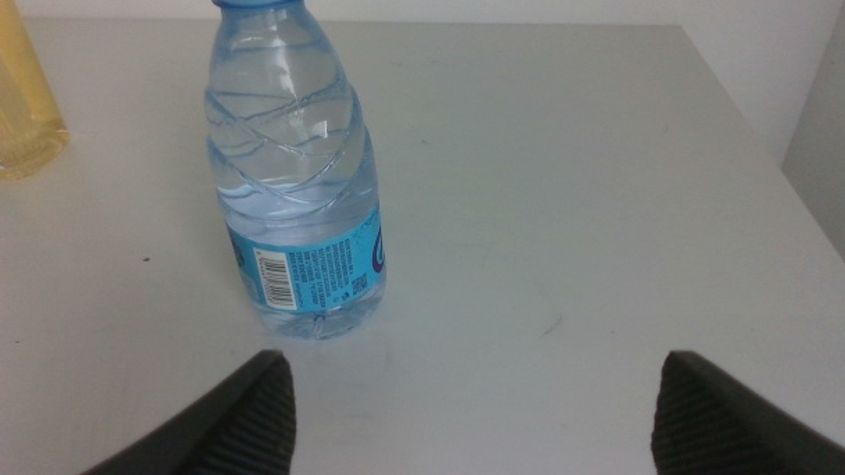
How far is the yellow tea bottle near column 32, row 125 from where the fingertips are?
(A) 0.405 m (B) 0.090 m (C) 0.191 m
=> (A)
